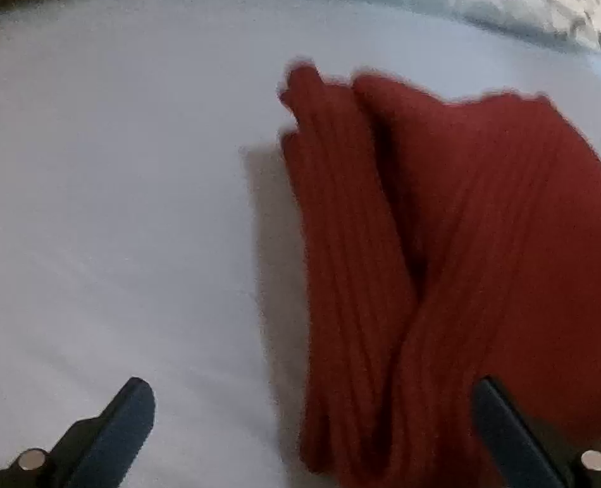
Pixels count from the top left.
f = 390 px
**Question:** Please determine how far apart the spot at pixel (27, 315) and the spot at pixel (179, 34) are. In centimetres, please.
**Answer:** 36.1 centimeters

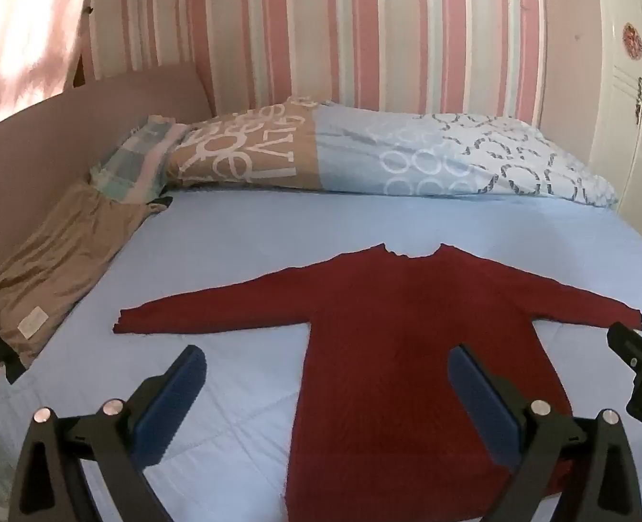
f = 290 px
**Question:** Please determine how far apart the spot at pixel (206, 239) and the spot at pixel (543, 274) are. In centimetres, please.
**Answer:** 85.5 centimeters

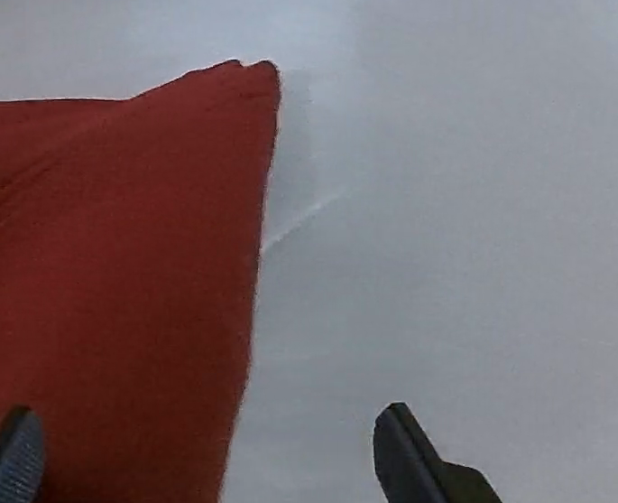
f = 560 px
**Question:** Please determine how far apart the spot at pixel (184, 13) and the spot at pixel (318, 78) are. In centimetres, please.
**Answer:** 16.2 centimeters

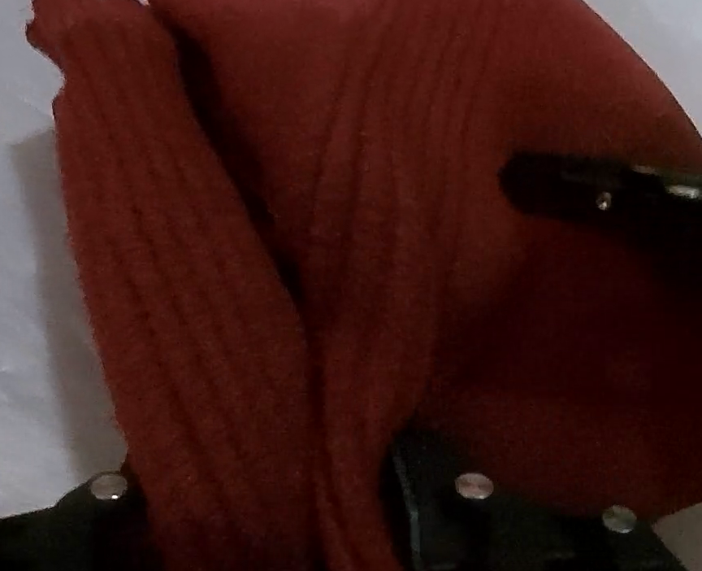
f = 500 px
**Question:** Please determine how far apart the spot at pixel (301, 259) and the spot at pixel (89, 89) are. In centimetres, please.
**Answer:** 7.6 centimeters

